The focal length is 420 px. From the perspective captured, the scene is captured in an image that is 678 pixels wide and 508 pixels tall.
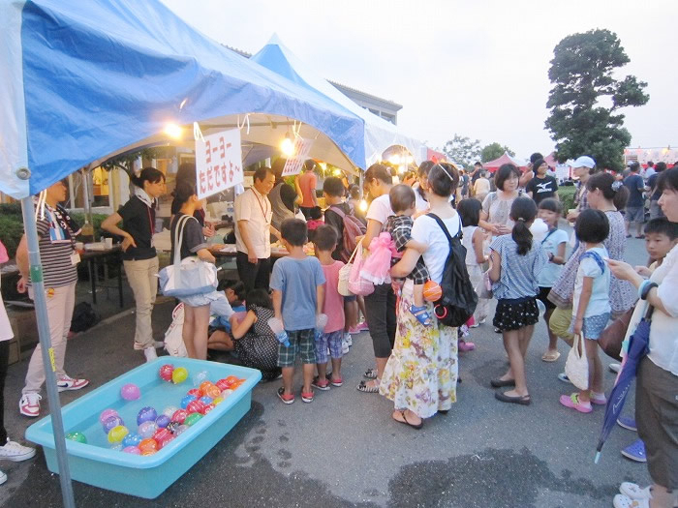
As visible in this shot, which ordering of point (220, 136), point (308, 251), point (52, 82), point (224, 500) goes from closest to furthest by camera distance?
point (52, 82) < point (224, 500) < point (220, 136) < point (308, 251)

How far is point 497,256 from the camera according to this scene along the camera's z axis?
11.1ft

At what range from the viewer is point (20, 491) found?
2396 mm

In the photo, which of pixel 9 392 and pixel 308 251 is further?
pixel 308 251

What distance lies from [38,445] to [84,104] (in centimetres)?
230

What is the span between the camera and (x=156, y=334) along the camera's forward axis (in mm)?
4918

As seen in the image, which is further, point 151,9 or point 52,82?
point 151,9

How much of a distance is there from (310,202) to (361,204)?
1435mm

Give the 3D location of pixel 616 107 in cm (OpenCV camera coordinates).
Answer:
(1379, -727, 2103)

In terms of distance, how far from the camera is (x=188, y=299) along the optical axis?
3.51 metres

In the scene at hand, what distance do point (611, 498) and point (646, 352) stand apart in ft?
3.14

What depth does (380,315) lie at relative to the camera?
3.43m

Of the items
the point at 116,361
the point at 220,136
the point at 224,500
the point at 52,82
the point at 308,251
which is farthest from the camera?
the point at 308,251

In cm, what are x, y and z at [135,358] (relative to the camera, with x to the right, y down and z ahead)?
(-203, 104, 422)

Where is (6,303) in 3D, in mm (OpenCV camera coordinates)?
(-3521, 523, 4480)

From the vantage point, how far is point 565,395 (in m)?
3.50

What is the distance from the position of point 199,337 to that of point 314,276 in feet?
3.96

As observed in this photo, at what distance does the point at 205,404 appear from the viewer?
9.82ft

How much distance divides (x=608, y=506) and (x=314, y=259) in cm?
237

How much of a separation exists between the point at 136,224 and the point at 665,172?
3.87 meters

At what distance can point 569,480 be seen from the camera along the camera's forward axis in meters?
2.53

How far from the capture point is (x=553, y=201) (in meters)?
4.02

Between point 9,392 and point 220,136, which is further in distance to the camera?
point 9,392
